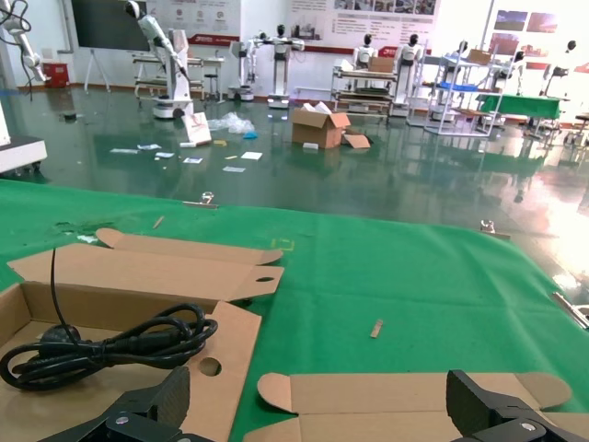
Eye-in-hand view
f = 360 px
Give me the depth of the point at (295, 198). -> approx. 2.78m
Compare the point at (280, 40) with the point at (134, 191): which one is closer to the camera? -> the point at (134, 191)
what depth is the point at (339, 61) at -> approx. 5.38m
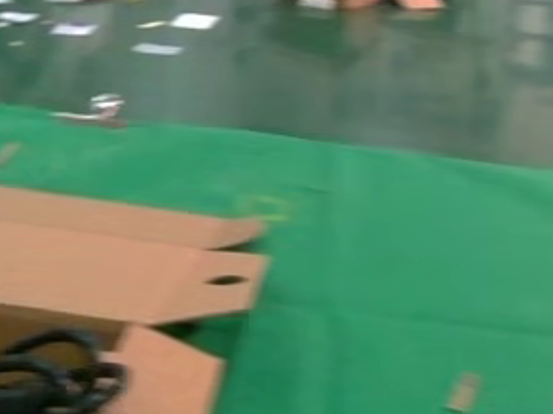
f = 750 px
Give me the depth of the point at (95, 90). -> approx. 2.75m
Compare the point at (12, 230) with the point at (73, 23): which one is closer to the camera? -> the point at (12, 230)
what depth is the point at (97, 382) at -> approx. 0.33m
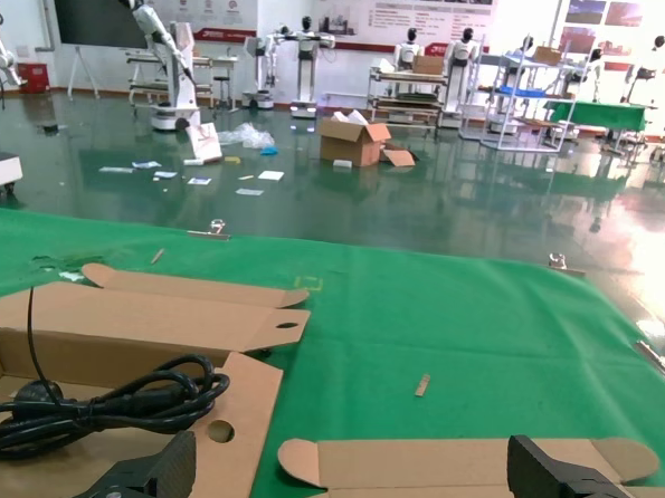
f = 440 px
Give me the depth of the point at (376, 169). -> approx. 3.98m
Compare the point at (12, 150) with the point at (215, 96): which one is closer to the camera? -> the point at (12, 150)
what depth is the point at (76, 39) at -> approx. 5.36m
